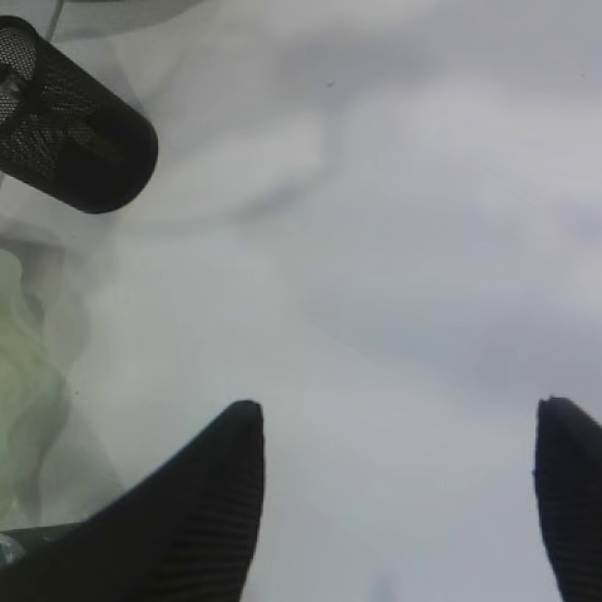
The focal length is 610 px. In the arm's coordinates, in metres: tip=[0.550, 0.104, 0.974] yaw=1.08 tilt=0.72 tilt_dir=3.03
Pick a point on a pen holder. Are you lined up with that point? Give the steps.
Pen holder: at (67, 133)
Where the gripper would land if lowered straight down: (519, 456)
Gap right in the picture ≈ -0.249 m
Gap up in the picture ≈ 0.184 m
Picture right, in the arm's axes = (cos(yaw), sin(yaw)) = (cos(1.08), sin(1.08)) = (0.471, 0.882)
Picture up, in the arm's axes = (-sin(yaw), cos(yaw)) = (-0.882, 0.471)
Move = gap right * picture right + gap up * picture up = -0.249 * (0.471, 0.882) + 0.184 * (-0.882, 0.471) = (-0.280, -0.133) m
Target = tip + move = (0.550, 0.104) + (-0.280, -0.133) = (0.270, -0.029) m
Distance to move = sqrt((-0.280)^2 + (-0.133)^2) = 0.310 m
Lined up (within 0.02 m)? 0.310 >= 0.02, so no
